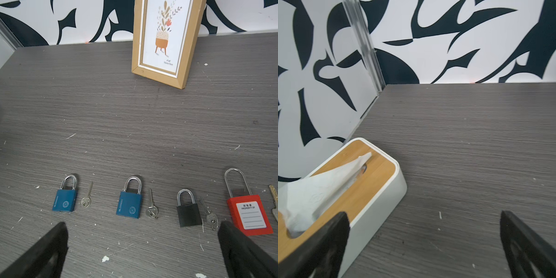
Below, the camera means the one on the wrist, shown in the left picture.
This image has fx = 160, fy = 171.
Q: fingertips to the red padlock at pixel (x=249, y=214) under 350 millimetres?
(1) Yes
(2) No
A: 1
